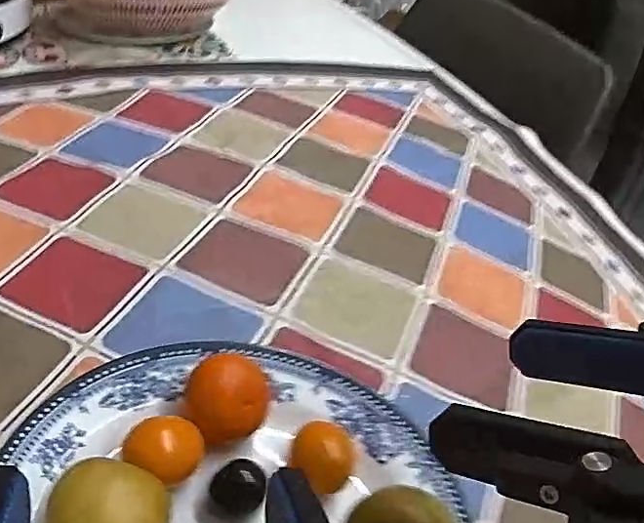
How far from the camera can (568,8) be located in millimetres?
1984

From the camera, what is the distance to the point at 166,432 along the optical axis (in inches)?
9.17

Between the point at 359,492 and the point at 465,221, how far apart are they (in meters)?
0.276

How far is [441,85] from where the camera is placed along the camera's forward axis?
737 millimetres

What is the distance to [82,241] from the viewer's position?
13.95 inches

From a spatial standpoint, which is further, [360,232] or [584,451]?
[360,232]

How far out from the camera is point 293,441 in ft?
0.835

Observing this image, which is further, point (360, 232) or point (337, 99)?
point (337, 99)

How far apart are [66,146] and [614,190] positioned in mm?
1430

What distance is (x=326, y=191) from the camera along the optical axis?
46.1cm

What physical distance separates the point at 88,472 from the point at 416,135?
48.1 cm

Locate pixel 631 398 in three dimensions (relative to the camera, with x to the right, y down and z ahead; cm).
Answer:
(22.2, 8.4, 37.2)

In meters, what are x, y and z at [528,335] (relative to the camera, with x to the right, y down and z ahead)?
(0.067, 0.021, 0.185)

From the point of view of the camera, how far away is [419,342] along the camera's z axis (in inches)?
14.01

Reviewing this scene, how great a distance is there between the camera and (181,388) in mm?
275

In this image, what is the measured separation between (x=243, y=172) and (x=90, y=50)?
29.7 cm

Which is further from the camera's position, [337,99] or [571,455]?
[337,99]
